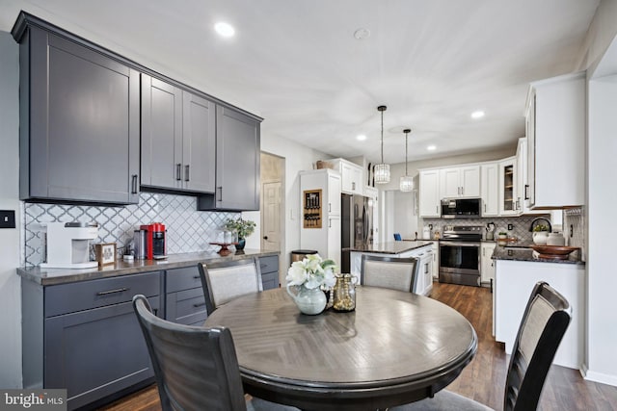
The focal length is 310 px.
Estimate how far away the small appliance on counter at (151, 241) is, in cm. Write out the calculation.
Opposite edges: (154, 222), (153, 259)
Physical size ≈ 30.5 cm
Size in pixels = sqrt((154 - 153)^2 + (259 - 222)^2) = 37 px
Depth = focal length * physical size / size in pixels = 310 * 30.5 / 37 = 255.5 cm
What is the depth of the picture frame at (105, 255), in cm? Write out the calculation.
Opposite edges: (102, 243), (102, 267)
Physical size ≈ 17.4 cm
Size in pixels = 267 - 243 = 24 px
Depth = focal length * physical size / size in pixels = 310 * 17.4 / 24 = 224.8 cm
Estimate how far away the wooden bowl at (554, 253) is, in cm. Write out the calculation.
Opposite edges: (531, 247), (578, 249)
Physical size ≈ 40.1 cm
Size in pixels = sqrt((578 - 531)^2 + (249 - 247)^2) = 47 px
Depth = focal length * physical size / size in pixels = 310 * 40.1 / 47 = 264.5 cm
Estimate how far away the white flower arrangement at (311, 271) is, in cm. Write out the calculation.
Opposite edges: (287, 271), (336, 271)
Physical size ≈ 21.0 cm
Size in pixels = 336 - 287 = 49 px
Depth = focal length * physical size / size in pixels = 310 * 21.0 / 49 = 132.9 cm
